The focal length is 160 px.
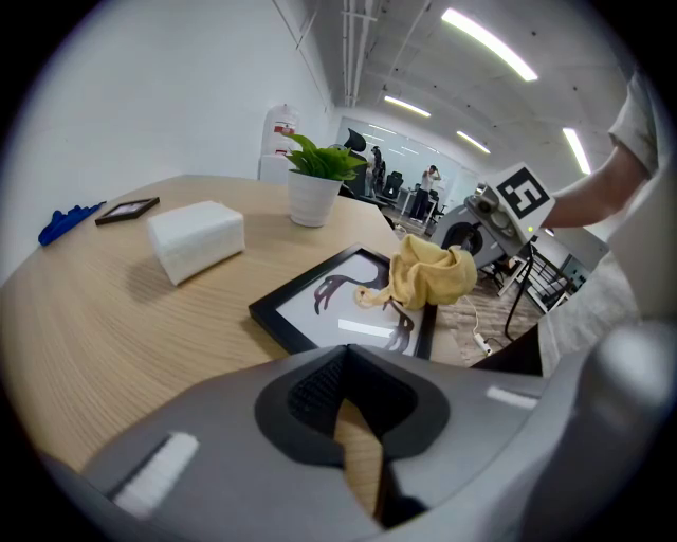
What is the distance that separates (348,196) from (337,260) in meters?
0.735

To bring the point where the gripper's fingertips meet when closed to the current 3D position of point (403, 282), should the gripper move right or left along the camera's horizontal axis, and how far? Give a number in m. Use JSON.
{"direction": "right", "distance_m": 0.073}

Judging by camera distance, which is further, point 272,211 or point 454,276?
point 272,211

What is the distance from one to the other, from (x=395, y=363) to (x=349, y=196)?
2.894ft

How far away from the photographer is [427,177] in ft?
12.066

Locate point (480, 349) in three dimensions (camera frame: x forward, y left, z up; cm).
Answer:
(106.5, -125.8, -72.3)

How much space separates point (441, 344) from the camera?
0.496ft

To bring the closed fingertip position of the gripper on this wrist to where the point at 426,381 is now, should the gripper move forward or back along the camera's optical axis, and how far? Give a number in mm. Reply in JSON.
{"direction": "back", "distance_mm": 56}

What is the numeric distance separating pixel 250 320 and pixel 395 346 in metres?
0.131

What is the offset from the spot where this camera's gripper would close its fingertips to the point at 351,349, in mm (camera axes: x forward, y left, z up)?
(-6, 0, -3)

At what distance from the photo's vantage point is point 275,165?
1.282m

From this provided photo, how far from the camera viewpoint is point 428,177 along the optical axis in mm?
3670

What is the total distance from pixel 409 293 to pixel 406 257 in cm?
5.7

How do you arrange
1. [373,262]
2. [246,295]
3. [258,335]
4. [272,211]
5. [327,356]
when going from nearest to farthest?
1. [327,356]
2. [258,335]
3. [246,295]
4. [373,262]
5. [272,211]

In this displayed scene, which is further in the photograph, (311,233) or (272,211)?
(272,211)

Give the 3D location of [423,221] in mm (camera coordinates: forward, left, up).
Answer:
(4228, -2411, 1394)

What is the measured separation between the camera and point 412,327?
6.00 inches

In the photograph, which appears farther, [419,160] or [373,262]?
[419,160]

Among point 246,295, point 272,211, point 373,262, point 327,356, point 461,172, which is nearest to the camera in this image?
point 327,356

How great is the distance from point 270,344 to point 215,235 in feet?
0.421

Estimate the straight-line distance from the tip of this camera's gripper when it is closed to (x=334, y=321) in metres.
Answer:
0.033

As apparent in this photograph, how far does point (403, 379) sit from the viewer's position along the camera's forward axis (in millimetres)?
59

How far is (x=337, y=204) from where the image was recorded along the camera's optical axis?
1.658ft

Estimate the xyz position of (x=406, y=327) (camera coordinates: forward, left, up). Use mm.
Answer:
(151, -68, -60)

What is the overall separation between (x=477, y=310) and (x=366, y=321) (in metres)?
2.161

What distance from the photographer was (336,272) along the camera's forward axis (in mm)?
198

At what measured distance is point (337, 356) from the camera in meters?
0.099
